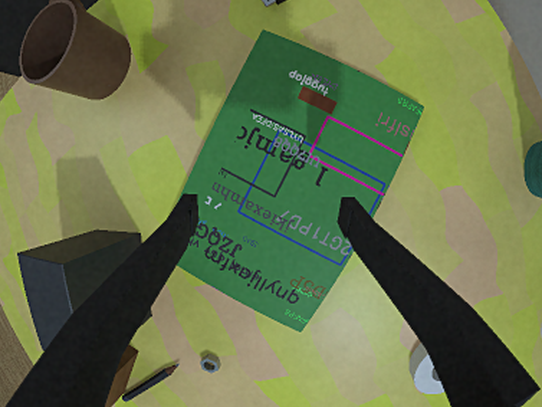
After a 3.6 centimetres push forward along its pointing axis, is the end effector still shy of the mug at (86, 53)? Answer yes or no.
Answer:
Yes
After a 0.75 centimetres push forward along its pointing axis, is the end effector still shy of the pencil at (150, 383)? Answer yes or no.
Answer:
Yes
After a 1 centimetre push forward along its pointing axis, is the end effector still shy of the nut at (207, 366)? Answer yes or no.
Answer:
Yes
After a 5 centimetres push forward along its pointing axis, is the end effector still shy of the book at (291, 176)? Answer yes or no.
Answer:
Yes
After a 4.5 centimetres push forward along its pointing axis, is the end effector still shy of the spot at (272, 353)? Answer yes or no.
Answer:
No
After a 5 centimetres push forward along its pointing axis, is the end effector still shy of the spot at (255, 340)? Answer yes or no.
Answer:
No
